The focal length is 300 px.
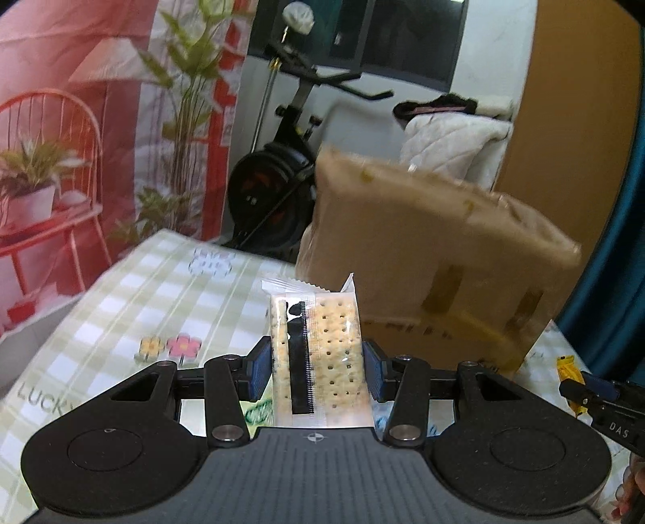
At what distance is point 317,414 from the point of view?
125 mm

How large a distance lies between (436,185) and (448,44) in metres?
1.40

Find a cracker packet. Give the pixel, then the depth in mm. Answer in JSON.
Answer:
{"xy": [323, 355], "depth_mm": 138}

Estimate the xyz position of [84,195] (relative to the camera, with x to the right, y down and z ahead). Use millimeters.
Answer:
(-650, -215, 619)

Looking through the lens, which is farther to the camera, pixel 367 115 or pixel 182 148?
pixel 367 115

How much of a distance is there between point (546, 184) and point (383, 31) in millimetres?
1219

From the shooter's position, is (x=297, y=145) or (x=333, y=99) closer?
(x=297, y=145)

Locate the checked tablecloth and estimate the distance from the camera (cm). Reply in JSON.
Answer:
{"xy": [133, 306], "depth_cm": 35.5}

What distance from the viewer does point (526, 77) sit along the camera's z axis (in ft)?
1.51

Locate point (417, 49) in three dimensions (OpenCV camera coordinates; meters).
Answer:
(0.479, -1.099, 1.109)

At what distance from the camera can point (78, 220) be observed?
630 mm

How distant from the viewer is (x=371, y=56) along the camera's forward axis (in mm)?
1235

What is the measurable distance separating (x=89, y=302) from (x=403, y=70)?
1.54m

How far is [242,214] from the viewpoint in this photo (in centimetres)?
140.6

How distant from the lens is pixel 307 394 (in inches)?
5.10

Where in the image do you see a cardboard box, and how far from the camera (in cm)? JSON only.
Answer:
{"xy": [435, 258], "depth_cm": 24.7}

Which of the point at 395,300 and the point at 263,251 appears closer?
the point at 395,300

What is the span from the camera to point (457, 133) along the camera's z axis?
2.396 ft

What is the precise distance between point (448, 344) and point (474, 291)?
0.07 metres

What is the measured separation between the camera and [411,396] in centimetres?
7.5
